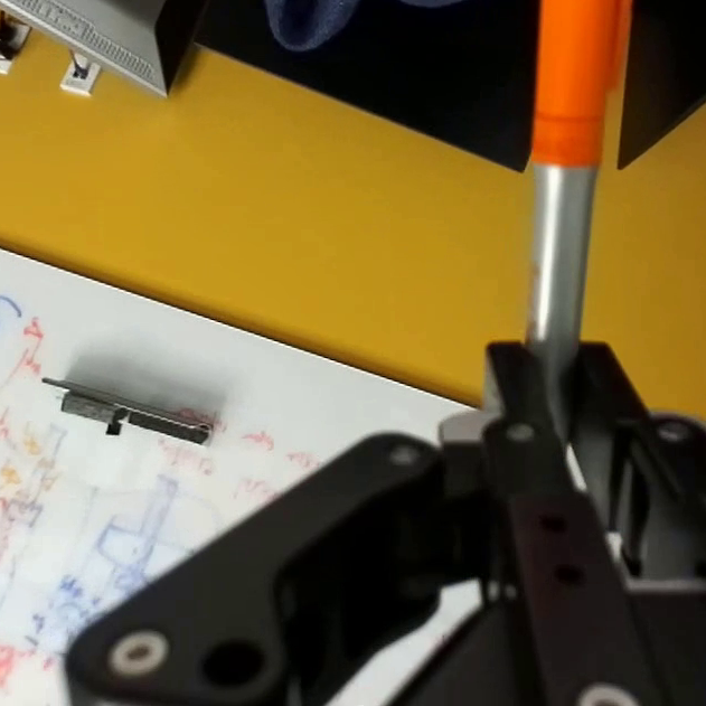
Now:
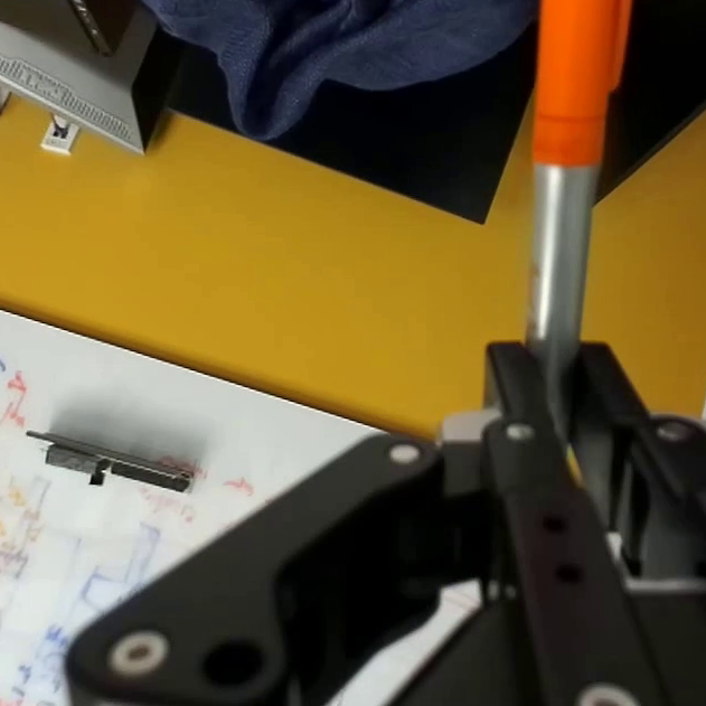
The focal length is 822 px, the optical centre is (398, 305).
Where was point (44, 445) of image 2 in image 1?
[60, 393]
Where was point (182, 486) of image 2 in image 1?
[201, 437]
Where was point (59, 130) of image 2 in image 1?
[80, 70]
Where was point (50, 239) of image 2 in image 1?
[69, 184]
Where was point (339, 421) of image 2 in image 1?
[367, 376]
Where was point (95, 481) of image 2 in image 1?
[112, 431]
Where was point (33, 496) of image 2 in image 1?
[48, 444]
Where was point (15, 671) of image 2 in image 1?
[28, 620]
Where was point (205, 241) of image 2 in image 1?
[228, 188]
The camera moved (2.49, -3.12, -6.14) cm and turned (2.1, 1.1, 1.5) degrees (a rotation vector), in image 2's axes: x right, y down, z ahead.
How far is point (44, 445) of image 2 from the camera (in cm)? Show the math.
Same point in image 1: (60, 393)
Lens distortion: small
Without the rotation = (60, 393) rotated by (-2.1, -1.1, -1.5) degrees = (43, 434)
Shift in y = 434 − 445 = -11 px
Pixels from centre = 434 − 305 = 129 px
Depth = (focal length × move down − pixels from centre × move ahead) ÷ shift = (822 × (-3.12) − 129 × (-6.14)) ÷ (-11) = (-2564.64 − (-792.06)) ÷ (-11) = -1772.58 ÷ (-11) = 161.1 cm
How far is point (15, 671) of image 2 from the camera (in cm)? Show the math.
Same point in image 1: (28, 620)
Lens distortion: small
Without the rotation = (28, 620) rotated by (-2.1, -1.1, -1.5) degrees = (12, 668)
Shift in x = 12 − 15 = -3 px, too small to triangulate
Depth ≈ 147.7 cm
